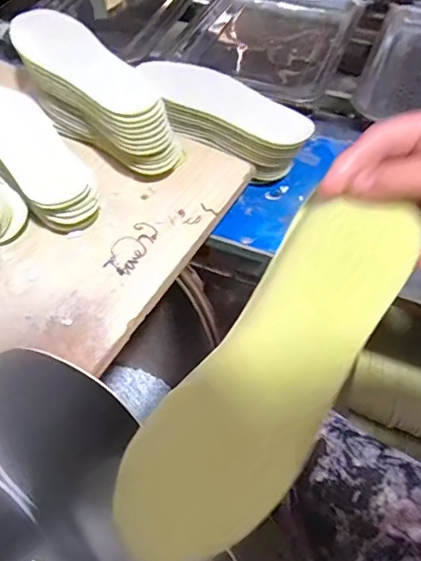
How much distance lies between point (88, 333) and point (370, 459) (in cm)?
29.7

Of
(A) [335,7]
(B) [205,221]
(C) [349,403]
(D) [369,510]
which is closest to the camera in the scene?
(D) [369,510]

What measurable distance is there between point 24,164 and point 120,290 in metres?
0.176

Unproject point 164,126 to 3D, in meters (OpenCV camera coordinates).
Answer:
(-0.053, -0.177, 0.555)

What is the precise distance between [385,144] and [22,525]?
0.357 meters

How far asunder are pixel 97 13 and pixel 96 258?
2.406 feet

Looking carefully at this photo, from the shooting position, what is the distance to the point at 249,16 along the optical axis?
0.923 metres

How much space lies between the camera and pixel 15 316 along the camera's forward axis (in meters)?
0.475

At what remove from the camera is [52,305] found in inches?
19.16

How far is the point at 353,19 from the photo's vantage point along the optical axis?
2.895 ft

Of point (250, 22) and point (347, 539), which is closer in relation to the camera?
point (347, 539)

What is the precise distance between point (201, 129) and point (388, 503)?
1.551 ft

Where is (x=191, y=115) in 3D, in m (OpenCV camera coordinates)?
(-0.025, -0.214, 0.623)

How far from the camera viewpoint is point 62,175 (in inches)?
20.58

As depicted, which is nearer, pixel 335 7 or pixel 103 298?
pixel 103 298

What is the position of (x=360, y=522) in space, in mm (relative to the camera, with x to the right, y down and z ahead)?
(134, 216, 434)

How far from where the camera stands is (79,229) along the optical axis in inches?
21.31

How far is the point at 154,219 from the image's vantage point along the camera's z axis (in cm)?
55.7

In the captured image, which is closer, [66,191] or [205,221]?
[66,191]

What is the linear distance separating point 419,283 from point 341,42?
0.568 meters

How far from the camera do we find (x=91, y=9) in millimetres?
1007

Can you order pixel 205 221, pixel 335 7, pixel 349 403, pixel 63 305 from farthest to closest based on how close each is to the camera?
pixel 335 7 → pixel 349 403 → pixel 205 221 → pixel 63 305

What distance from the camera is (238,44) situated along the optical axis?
90.1cm
